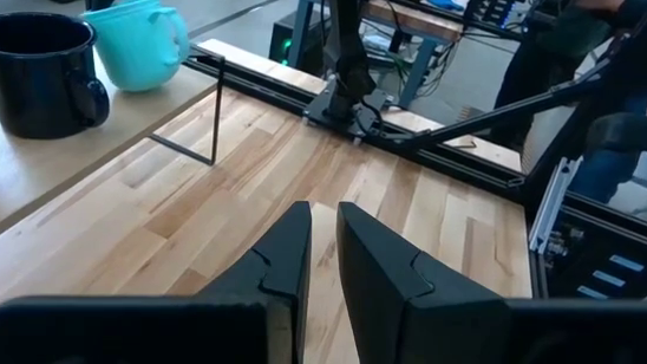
Distance, the teal mug seen at (141, 27) to the black mug seen at (33, 45)? I need it in mm. -> 105
Width of the teal mug seen at (141, 27) please. I need it in mm. -> 102
Report the depth value at the black mug seen at (33, 45). I need it in mm. -> 381
What's the camera's distance to the teal mug seen at (141, 27)? I need it in mm. -> 413
